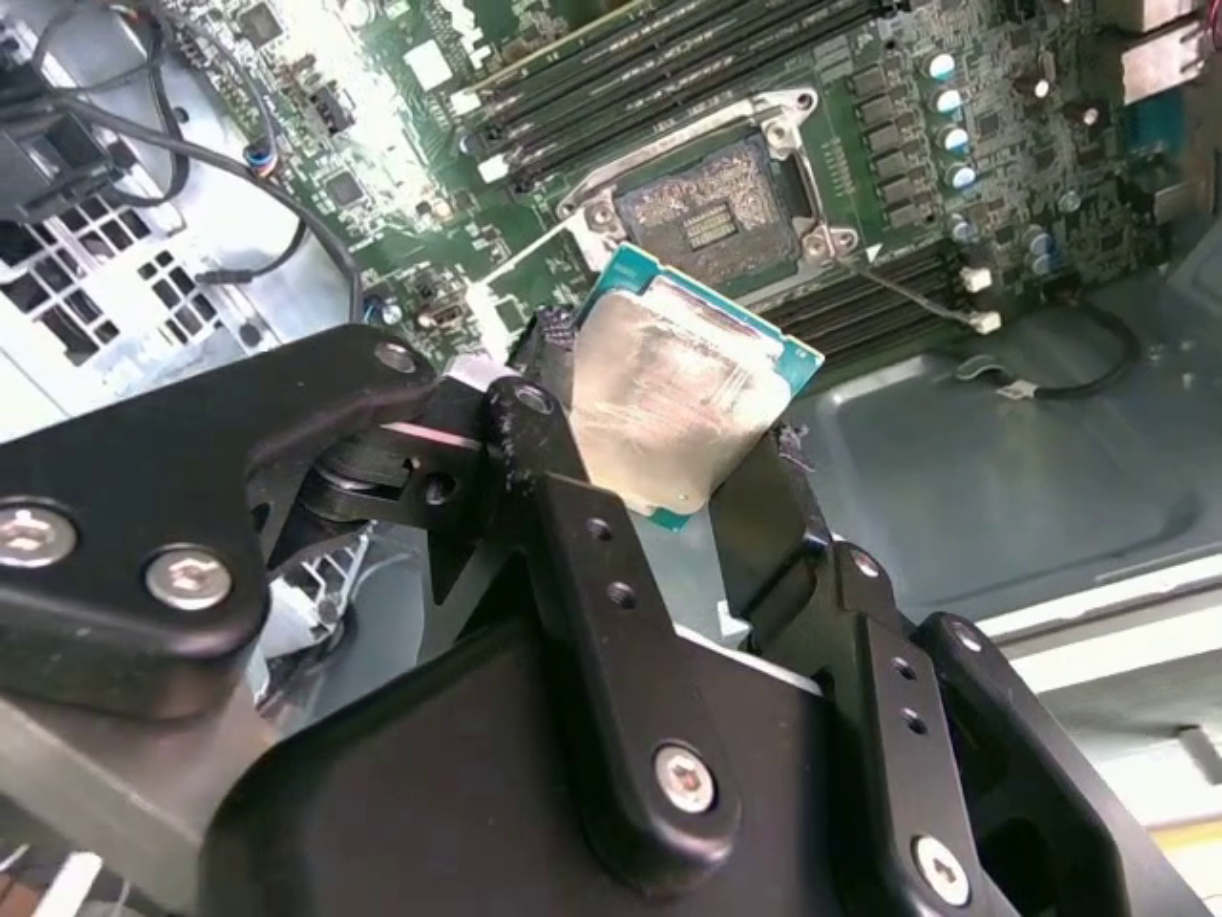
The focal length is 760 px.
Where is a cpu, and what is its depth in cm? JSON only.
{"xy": [680, 402], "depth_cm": 14.6}
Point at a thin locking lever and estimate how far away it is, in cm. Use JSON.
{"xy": [917, 295], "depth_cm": 30.7}
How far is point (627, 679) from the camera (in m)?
0.07
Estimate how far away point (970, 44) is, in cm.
25.6
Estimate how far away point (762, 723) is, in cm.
8.2
